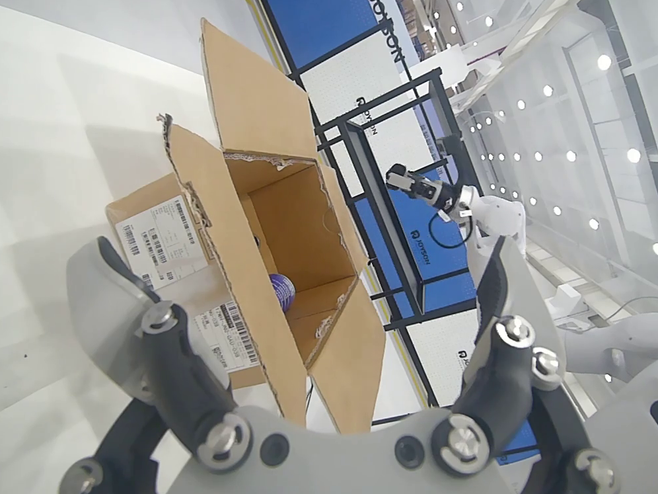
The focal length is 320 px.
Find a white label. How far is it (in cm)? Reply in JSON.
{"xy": [160, 244], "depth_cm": 31.7}
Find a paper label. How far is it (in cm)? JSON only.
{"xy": [219, 327], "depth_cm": 31.5}
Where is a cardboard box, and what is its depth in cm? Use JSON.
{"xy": [266, 207], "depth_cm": 61.9}
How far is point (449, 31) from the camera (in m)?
5.505
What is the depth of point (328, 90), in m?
3.223
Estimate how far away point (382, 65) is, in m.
3.043
